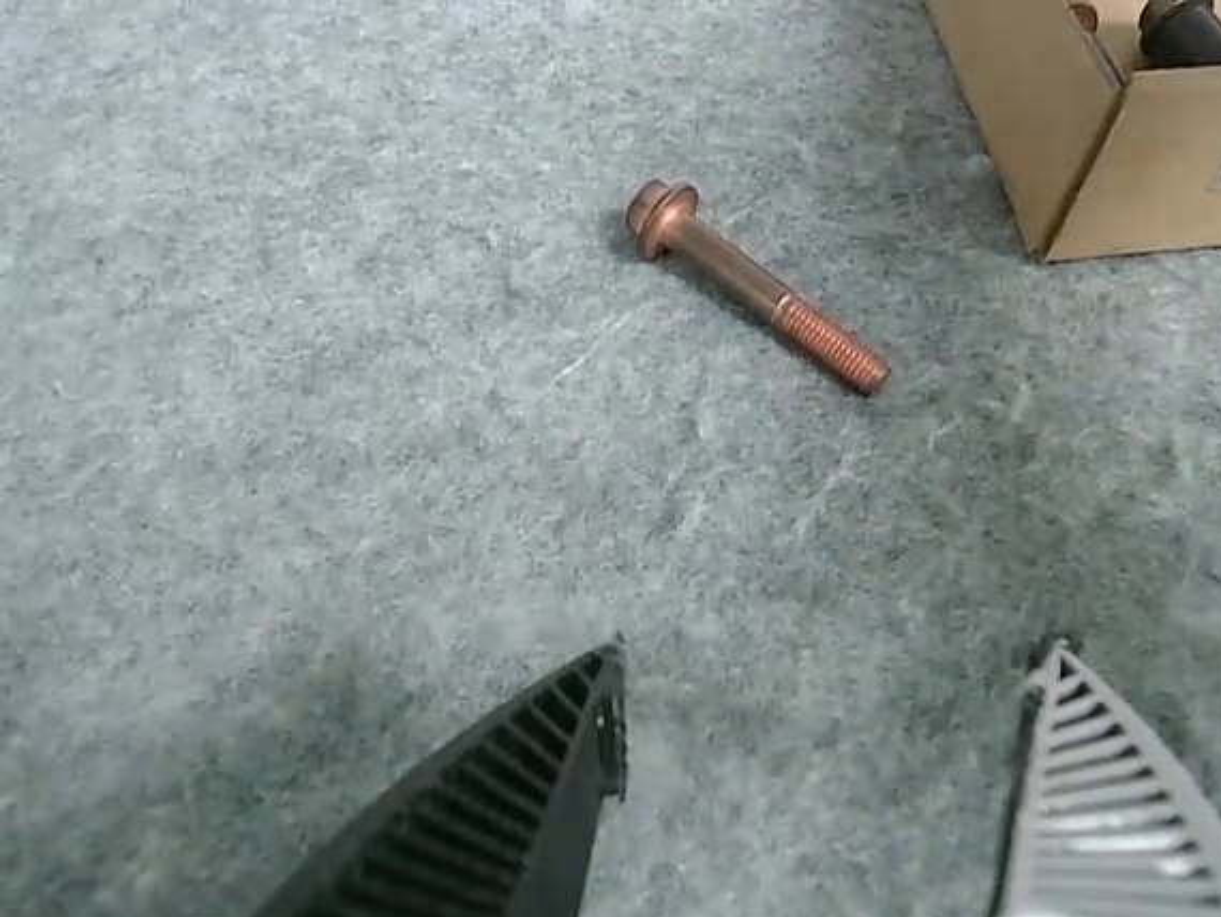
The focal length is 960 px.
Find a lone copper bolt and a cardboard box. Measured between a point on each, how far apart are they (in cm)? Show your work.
Lone copper bolt: pixel (750, 286), depth ≈ 23.3 cm
Cardboard box: pixel (1136, 151), depth ≈ 21.7 cm
Offset in the image plane ≈ 8.9 cm
Depth offset = 23.3 - 21.7 = 1.6 cm
Straight-line distance = √(offset in the image plane² + depth offset²) = √(8.9² + 1.6²) = 9.0 cm
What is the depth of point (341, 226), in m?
0.251
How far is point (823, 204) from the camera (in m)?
0.258
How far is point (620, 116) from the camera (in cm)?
27.4
